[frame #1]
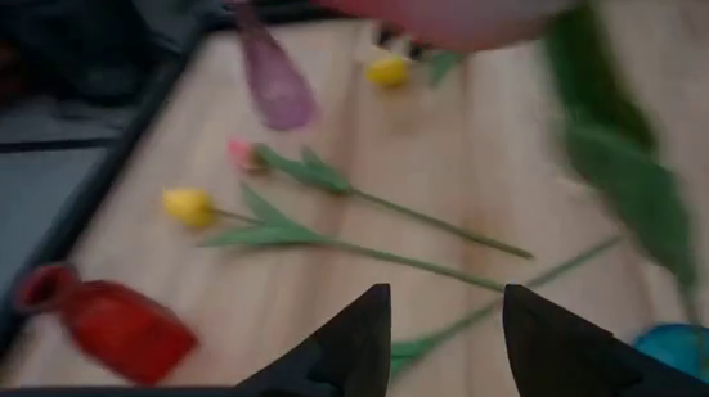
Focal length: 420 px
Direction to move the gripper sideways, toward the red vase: left.
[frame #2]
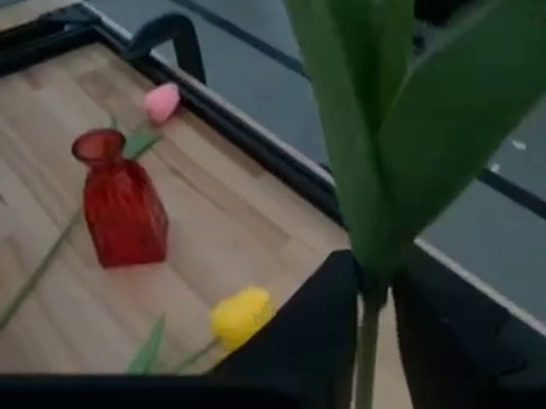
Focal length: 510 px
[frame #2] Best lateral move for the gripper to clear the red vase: right.
